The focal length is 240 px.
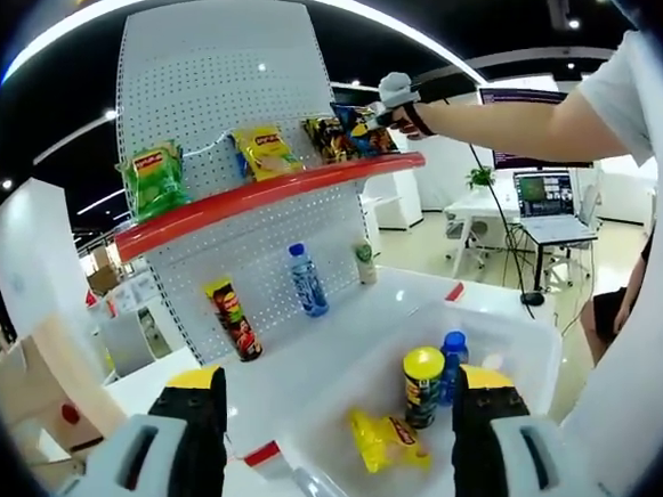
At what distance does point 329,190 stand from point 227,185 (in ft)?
1.082

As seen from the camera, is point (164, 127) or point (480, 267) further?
point (480, 267)

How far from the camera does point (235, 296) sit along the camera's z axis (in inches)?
20.12

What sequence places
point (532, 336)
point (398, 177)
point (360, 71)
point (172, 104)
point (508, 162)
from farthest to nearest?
1. point (398, 177)
2. point (360, 71)
3. point (508, 162)
4. point (172, 104)
5. point (532, 336)

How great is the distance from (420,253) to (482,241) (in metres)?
0.928

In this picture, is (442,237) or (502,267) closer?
(502,267)

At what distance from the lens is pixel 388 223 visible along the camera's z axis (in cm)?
458.0

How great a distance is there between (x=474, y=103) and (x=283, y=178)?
5.055m

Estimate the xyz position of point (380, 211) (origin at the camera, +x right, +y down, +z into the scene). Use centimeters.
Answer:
(95.0, -72.4, 457.5)

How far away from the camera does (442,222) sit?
4304mm

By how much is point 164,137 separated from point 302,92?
457 mm

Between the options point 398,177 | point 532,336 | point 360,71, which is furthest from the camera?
point 398,177

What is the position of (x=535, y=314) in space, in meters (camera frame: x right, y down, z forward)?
(0.669, 0.210, 0.554)

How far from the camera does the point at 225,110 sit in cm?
54.7

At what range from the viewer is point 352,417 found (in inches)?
12.72

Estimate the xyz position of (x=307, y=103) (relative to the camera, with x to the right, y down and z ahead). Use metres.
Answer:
(-0.082, -0.481, 0.689)

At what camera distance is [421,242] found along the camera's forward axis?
365.3 cm

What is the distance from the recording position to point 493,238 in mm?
2490

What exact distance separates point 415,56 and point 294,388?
4158 millimetres

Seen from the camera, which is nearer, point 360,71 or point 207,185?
point 207,185

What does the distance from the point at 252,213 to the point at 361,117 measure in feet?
1.243

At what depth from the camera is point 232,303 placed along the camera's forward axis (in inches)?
19.59

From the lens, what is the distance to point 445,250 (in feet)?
10.162
